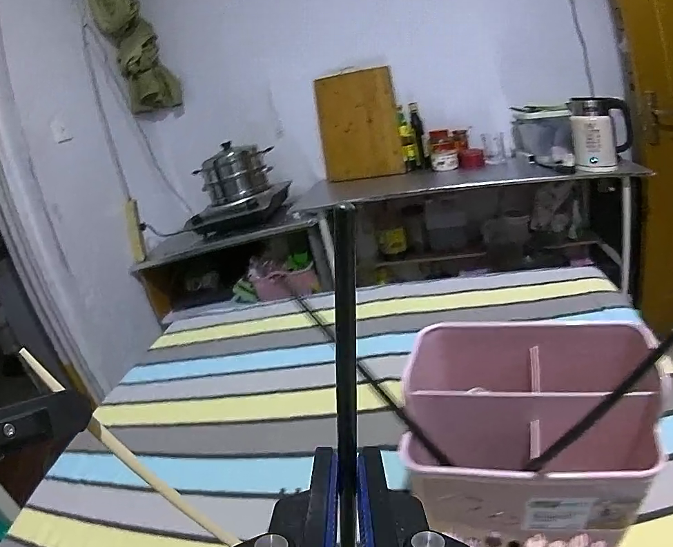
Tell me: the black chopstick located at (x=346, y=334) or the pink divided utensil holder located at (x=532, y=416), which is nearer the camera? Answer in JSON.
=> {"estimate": "black chopstick"}
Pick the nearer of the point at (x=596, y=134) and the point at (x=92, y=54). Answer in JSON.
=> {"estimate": "point at (x=596, y=134)"}
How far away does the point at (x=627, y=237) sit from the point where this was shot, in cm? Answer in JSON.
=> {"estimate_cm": 116.2}
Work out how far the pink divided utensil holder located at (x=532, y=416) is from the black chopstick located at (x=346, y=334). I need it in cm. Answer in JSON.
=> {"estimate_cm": 16.7}
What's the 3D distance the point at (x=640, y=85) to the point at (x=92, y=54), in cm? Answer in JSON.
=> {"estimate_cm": 196.1}
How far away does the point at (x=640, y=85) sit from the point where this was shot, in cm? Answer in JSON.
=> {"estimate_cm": 104.4}
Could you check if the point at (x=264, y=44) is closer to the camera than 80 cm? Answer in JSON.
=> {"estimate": false}
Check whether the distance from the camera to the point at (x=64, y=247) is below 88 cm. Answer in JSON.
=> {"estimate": false}
